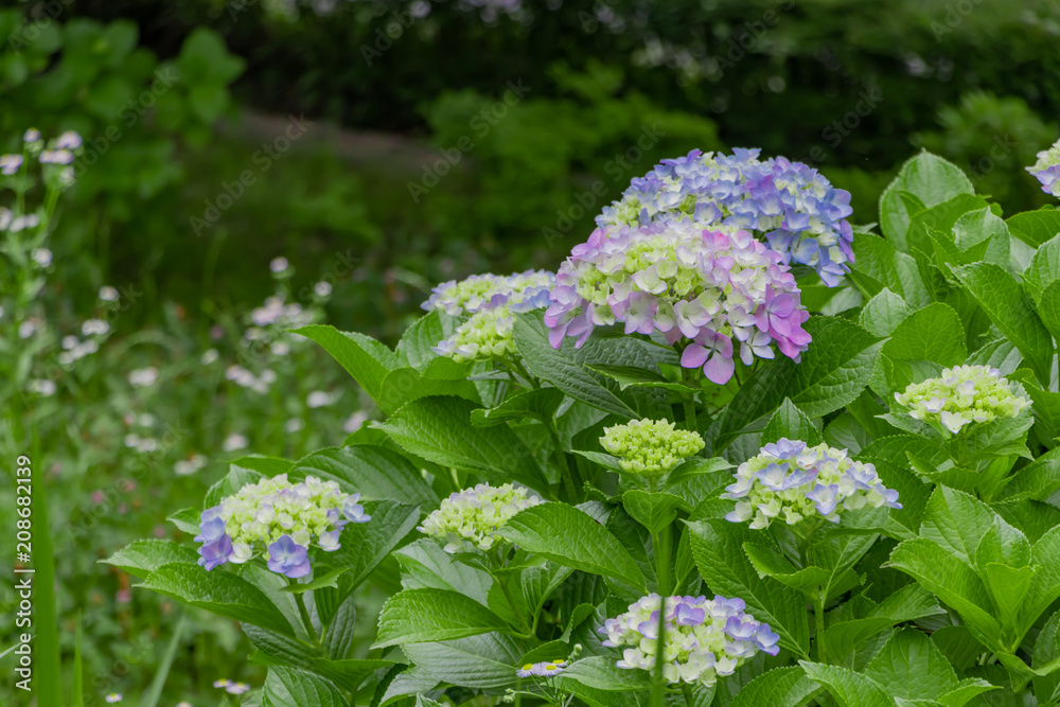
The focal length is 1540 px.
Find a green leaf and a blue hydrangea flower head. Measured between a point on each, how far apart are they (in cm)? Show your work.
Green leaf: pixel (463, 441), depth ~ 94.0 cm
Blue hydrangea flower head: pixel (747, 204), depth ~ 93.3 cm
Offset across the image ~ 22.5 cm
Depth offset = 94.0 - 93.3 = 0.7 cm
Straight-line distance = sqrt(offset across the image**2 + depth offset**2) = sqrt(22.5**2 + 0.7**2) = 22.5 cm
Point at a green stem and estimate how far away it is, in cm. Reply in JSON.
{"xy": [819, 624], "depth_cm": 81.5}
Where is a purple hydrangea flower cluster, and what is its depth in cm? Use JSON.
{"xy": [683, 293], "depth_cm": 82.7}
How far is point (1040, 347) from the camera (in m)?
0.91
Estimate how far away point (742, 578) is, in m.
0.82
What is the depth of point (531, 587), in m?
0.91
